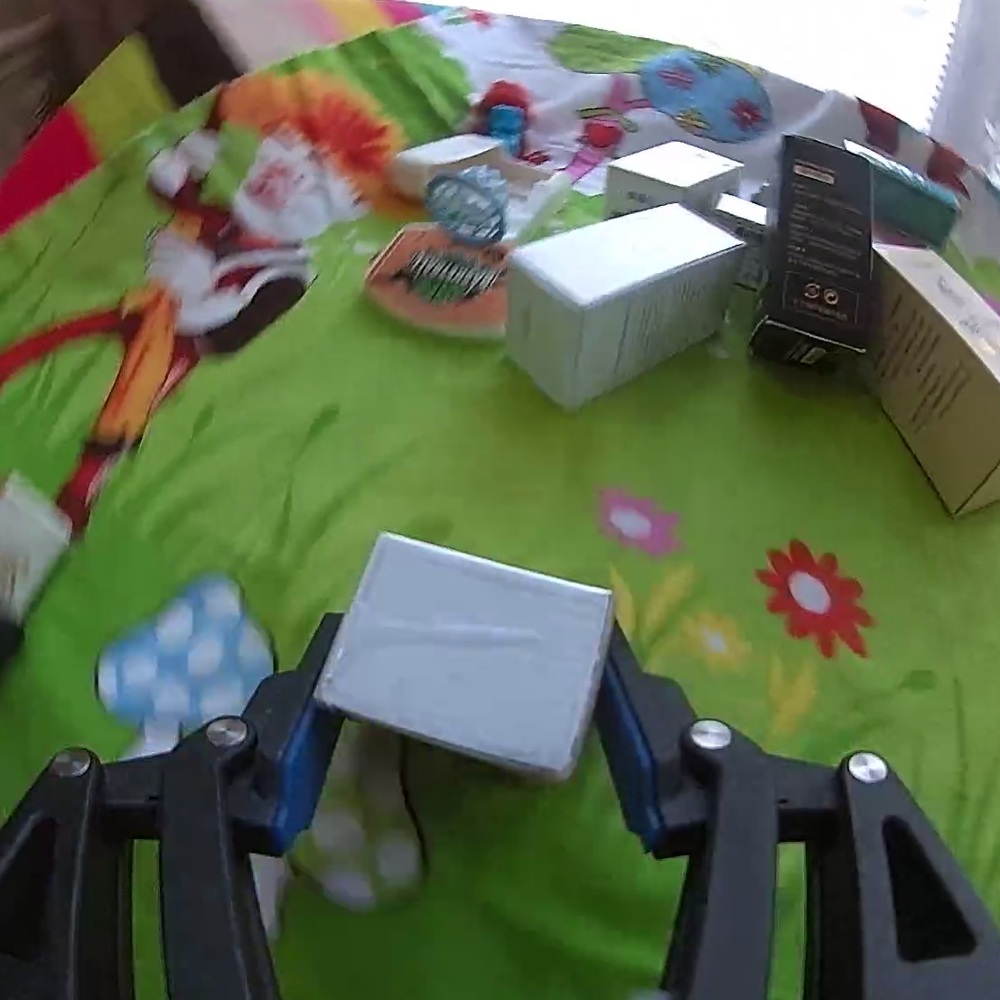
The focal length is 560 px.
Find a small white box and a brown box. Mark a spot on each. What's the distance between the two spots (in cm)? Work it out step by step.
Small white box: at (470, 654), depth ≈ 8.5 cm
Brown box: at (931, 341), depth ≈ 13.8 cm
Offset across the image ≈ 17.7 cm
Depth offset = 13.8 − 8.5 = 5.3 cm
Total distance = √(offset across the image² + depth offset²) = √(17.7² + 5.3²) = 18.5 cm
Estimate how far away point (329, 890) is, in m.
0.10
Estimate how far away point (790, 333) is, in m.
0.16
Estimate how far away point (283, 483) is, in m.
0.15
